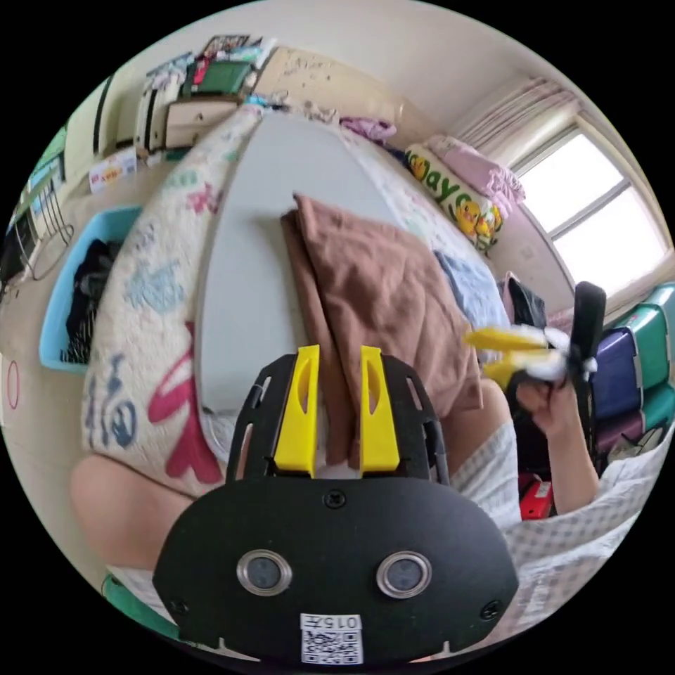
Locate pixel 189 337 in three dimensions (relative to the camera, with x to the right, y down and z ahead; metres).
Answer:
(-0.146, -0.008, 0.159)

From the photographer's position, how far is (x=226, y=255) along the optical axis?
200mm

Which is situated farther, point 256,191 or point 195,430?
point 256,191

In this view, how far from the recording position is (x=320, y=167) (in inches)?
16.16

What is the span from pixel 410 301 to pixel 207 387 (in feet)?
0.82

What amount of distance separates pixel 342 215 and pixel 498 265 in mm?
1568

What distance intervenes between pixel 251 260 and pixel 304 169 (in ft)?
1.19

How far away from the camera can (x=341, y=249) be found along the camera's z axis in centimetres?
23.8

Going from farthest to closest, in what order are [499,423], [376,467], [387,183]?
[387,183] > [499,423] > [376,467]

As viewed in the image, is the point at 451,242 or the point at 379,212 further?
the point at 451,242

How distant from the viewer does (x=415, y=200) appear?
71.6 centimetres

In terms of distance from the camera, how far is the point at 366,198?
0.44 metres

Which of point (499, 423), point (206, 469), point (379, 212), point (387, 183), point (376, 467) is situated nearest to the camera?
point (376, 467)

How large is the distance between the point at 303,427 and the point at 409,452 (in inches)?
1.63

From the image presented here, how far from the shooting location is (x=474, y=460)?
276mm

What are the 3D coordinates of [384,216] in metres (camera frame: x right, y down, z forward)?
(0.118, -0.333, 0.444)

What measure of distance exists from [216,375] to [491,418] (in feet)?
1.49

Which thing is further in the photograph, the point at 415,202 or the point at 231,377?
the point at 415,202

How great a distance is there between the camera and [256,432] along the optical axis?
0.07m

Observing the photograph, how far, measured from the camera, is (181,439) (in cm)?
12.7

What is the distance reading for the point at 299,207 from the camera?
23.6 cm

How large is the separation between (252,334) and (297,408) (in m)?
0.13

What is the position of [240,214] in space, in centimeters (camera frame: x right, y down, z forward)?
(-14.5, -19.0, 23.1)
